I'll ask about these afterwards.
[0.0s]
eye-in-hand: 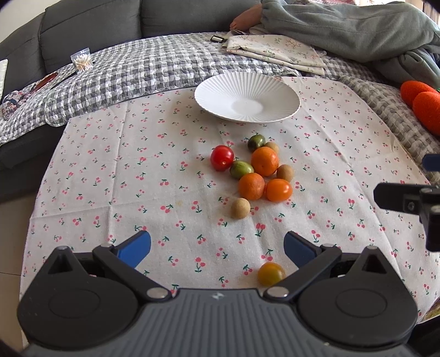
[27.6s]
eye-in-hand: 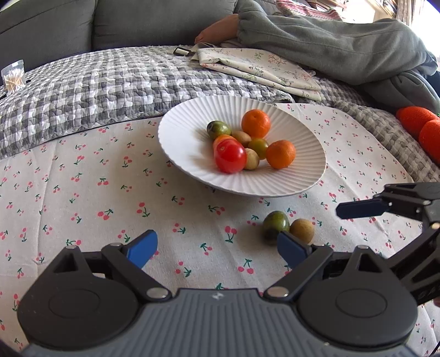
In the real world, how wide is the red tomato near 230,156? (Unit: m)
0.03
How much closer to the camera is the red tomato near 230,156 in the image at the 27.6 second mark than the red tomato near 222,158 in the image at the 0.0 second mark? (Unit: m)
0.09
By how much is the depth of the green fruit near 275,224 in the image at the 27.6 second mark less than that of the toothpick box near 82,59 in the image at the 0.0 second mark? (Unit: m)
0.30
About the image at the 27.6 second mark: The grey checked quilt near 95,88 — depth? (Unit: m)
0.28
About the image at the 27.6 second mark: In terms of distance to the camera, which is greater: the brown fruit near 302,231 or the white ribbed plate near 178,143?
white ribbed plate
